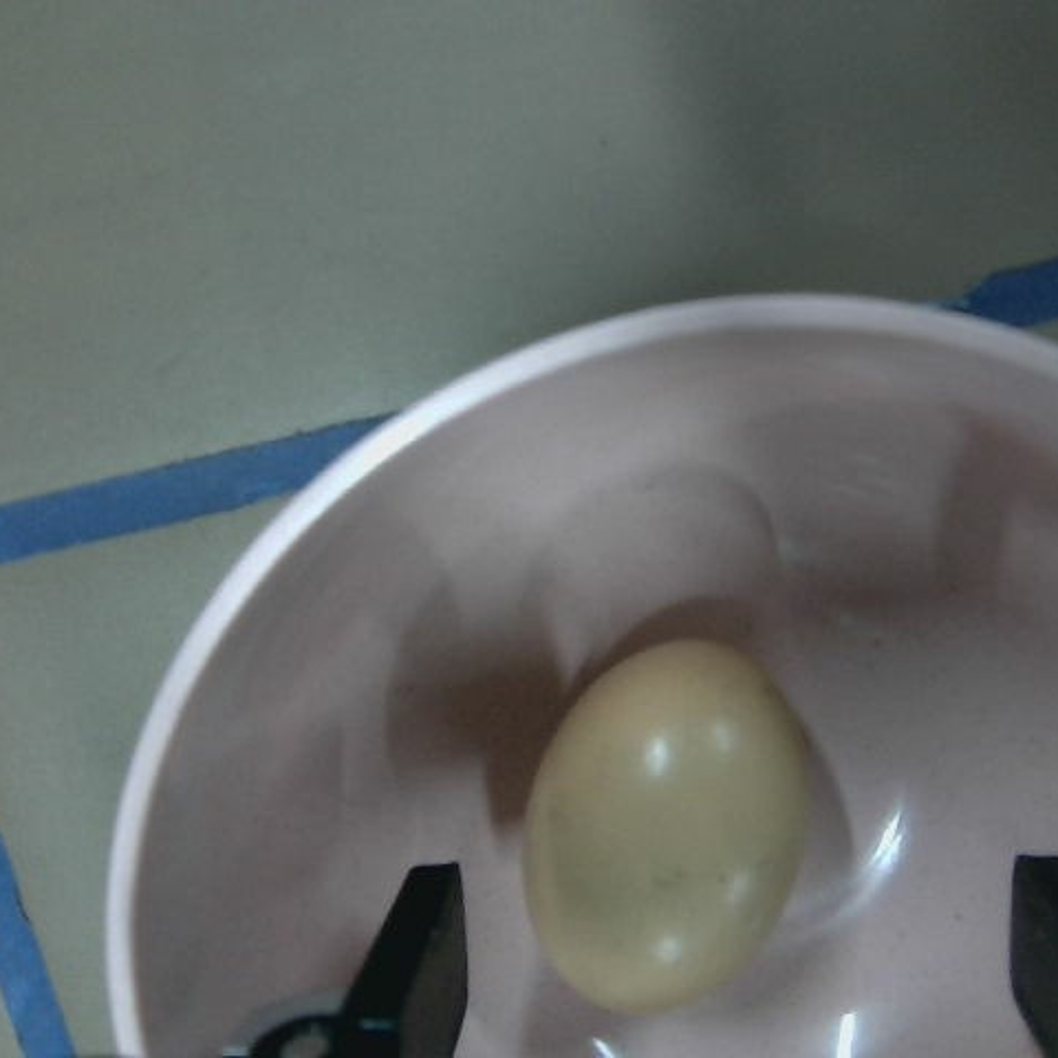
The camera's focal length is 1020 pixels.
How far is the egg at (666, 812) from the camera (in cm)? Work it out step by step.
Actual size ≈ 5.4 cm
Edges: (666, 644), (666, 1008)
Size in the image = 1008 - 644 = 364 px
Depth = focal length · actual size / size in the image = 1020 · 5.4 / 364 = 15.1 cm
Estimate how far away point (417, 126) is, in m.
0.166
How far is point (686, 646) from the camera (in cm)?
16.0
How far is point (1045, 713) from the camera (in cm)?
15.9
